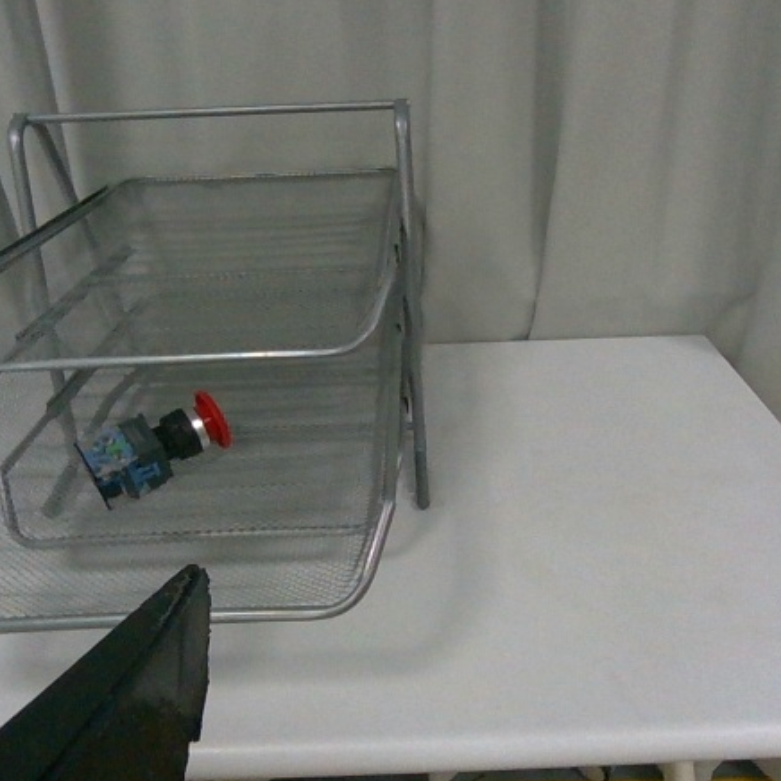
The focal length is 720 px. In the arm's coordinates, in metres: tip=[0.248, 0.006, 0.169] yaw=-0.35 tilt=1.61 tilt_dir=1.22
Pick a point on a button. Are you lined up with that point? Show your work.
Button: at (153, 443)
Where the gripper would land, going straight down: below the picture
Offset right in the picture: about -0.158 m
Offset up in the picture: about 0.263 m
Picture right, in the arm's axes = (cos(yaw), sin(yaw)) = (cos(-0.35), sin(-0.35)) = (0.939, -0.343)
Picture up, in the arm's axes = (-sin(yaw), cos(yaw)) = (0.343, 0.939)
Move = offset right * picture right + offset up * picture up = -0.158 * (0.939, -0.343) + 0.263 * (0.343, 0.939) = (-0.058, 0.301) m
New position = tip + move = (0.248, 0.006) + (-0.058, 0.301) = (0.190, 0.307) m
Distance to move = sqrt((-0.058)^2 + 0.301^2) = 0.307 m
Lined up (within 0.02 m)? 0.307 >= 0.02, so no
